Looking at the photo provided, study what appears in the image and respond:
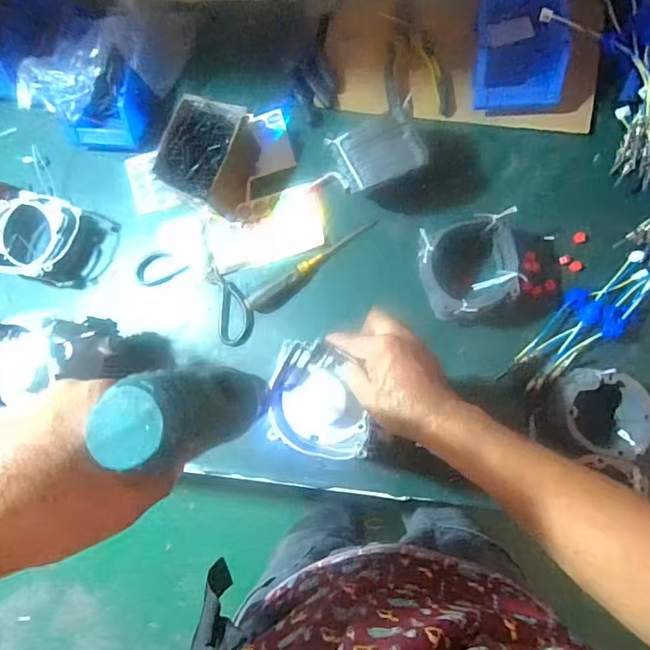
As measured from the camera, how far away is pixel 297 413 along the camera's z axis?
1.716ft

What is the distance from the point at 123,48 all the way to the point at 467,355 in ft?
2.142

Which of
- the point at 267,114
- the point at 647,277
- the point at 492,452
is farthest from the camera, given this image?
the point at 267,114

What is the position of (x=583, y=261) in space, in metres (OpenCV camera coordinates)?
(0.356, -0.087, 0.654)

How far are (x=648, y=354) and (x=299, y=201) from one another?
21.02 inches

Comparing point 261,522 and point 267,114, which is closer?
point 267,114

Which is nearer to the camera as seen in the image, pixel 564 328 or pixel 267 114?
pixel 564 328

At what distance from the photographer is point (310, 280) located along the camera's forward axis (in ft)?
2.375

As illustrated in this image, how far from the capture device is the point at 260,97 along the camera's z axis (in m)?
0.751

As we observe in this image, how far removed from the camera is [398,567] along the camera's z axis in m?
0.381

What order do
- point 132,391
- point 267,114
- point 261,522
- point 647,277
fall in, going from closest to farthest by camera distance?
1. point 132,391
2. point 647,277
3. point 267,114
4. point 261,522

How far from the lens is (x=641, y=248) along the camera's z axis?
0.643m

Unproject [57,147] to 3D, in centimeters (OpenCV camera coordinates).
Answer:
(-45.0, -29.8, 79.5)

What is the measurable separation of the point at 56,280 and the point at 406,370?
617 mm

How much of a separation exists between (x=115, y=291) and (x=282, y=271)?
0.283m

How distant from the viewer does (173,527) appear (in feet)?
4.781

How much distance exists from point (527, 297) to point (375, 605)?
485 millimetres

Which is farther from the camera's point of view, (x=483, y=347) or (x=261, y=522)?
(x=261, y=522)

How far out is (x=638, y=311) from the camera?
0.632m

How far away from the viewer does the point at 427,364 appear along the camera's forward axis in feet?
1.422

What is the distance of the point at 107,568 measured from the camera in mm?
1442

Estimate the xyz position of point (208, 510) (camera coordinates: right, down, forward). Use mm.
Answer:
(-361, 576, 1463)

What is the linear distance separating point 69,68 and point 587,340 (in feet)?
2.752
